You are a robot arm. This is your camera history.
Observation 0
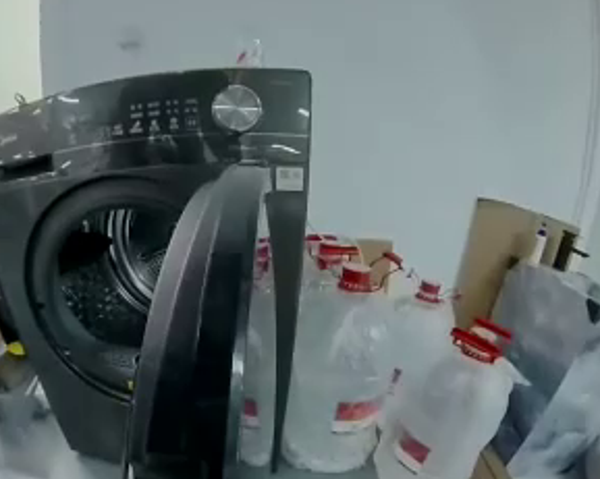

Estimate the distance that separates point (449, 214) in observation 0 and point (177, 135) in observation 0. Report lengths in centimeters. 123.1
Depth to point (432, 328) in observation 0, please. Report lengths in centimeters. 94.8
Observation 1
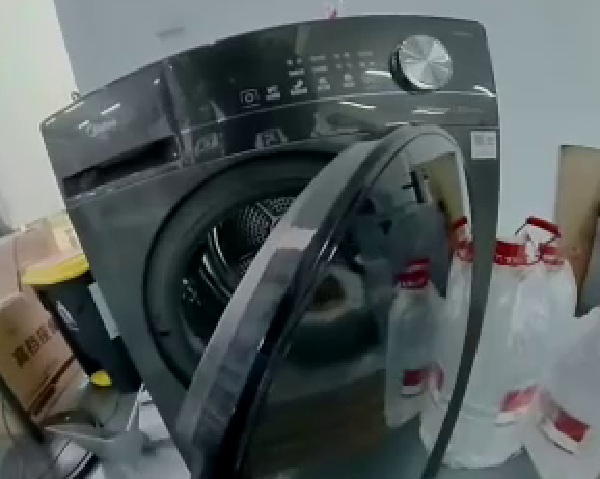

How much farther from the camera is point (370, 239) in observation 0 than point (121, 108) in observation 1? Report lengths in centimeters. 99.2
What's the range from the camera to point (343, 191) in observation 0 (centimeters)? 131.7
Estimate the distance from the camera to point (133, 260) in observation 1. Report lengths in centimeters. 42.8
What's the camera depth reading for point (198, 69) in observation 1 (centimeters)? 37.0
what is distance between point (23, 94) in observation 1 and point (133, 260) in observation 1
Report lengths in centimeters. 163.2
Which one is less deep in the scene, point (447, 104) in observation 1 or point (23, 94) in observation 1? point (447, 104) in observation 1
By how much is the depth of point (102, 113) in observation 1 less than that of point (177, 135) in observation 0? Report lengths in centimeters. 7.7
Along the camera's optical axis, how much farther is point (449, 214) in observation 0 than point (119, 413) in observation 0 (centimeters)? 83.1
